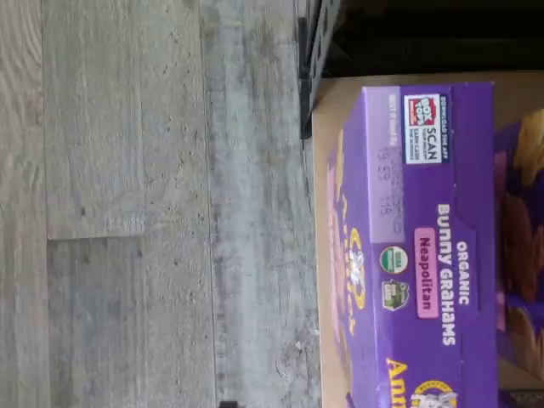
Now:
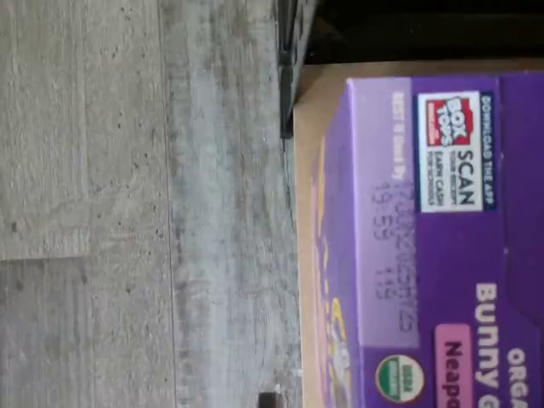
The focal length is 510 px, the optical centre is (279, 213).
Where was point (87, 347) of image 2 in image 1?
[142, 309]
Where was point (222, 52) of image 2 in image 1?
[252, 68]
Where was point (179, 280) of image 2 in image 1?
[217, 255]
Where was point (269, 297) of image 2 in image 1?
[290, 270]
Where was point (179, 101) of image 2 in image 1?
[217, 109]
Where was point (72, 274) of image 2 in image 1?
[130, 249]
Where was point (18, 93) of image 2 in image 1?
[86, 102]
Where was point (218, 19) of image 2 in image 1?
[249, 41]
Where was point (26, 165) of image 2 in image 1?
[93, 161]
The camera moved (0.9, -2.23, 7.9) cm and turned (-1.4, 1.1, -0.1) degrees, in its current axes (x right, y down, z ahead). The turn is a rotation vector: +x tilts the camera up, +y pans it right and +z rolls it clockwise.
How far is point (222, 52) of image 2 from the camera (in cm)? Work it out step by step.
In image 1: (252, 68)
Lens distortion: small
With the camera's turn undone = (252, 68) rotated by (1.4, -1.1, 0.1) degrees = (242, 54)
Parallax in x = 242 − 222 = 20 px
Pixels from centre = 242 − 279 = -37 px
Depth = (focal length × move right − pixels from centre × move ahead) / parallax = (510 × 0.9 − (-37) × 7.9) / 20 = (459 − (-292.3)) / 20 = 751.3 / 20 = 37.6 cm
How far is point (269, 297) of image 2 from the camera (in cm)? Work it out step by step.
In image 1: (290, 270)
Lens distortion: small
With the camera's turn undone = (290, 270) rotated by (1.4, -1.1, 0.1) degrees = (280, 257)
Parallax in y = 257 − 297 = -40 px
Pixels from centre = 257 − 213 = 44 px
Depth = (focal length × move down − pixels from centre × move ahead) / parallax = (510 × (-2.23) − 44 × 7.9) / (-40) = (-1137.3 − 347.6) / (-40) = -1484.9 / (-40) = 37.1 cm
